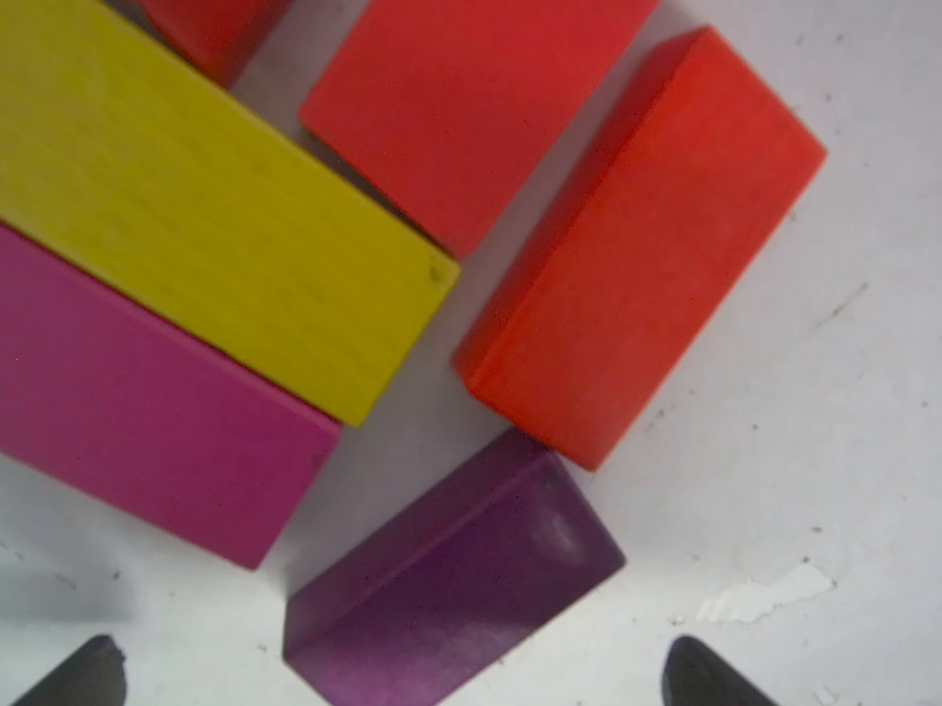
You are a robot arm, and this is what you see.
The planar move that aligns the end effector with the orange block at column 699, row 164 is 2 in to the right and 3 in up.
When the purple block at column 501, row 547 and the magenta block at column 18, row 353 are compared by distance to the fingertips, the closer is the purple block.
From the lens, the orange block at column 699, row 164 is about 3 in away.
